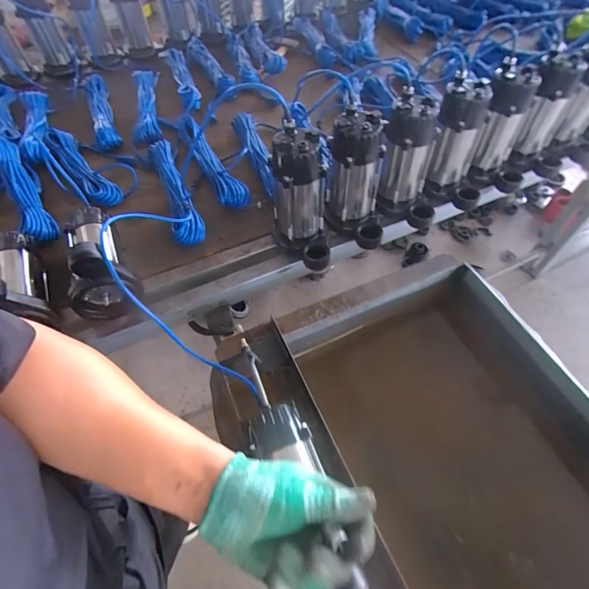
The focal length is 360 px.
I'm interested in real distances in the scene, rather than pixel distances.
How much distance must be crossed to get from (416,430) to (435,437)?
1.53 inches

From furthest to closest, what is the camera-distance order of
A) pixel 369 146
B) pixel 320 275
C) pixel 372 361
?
pixel 320 275 > pixel 372 361 > pixel 369 146

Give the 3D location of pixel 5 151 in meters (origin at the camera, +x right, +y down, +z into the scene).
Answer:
(-0.669, -0.330, 0.830)

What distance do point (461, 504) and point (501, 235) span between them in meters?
1.43

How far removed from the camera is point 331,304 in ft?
2.30

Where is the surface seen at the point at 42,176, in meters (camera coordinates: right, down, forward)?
(-0.590, -0.276, 0.840)

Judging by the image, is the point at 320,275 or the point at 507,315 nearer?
the point at 507,315

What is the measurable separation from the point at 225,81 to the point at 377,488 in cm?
121.0

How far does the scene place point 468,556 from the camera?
0.67 metres

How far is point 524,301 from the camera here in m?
1.59

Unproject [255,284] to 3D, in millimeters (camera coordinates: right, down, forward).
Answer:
(-81, -20, 739)

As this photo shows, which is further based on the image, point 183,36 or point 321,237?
point 183,36

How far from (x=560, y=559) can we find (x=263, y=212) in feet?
2.85

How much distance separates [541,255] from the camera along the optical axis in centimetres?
153.9

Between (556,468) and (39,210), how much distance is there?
1.17 meters

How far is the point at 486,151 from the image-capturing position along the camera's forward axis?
2.671ft

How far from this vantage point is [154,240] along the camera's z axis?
793 mm

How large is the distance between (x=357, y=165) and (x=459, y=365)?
1.535ft

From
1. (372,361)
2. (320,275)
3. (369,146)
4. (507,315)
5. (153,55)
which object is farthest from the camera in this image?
(320,275)

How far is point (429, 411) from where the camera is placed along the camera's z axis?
0.77 metres

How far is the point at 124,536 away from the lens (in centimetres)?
36.0

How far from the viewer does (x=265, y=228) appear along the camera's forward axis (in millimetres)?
822

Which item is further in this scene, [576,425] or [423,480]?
[423,480]
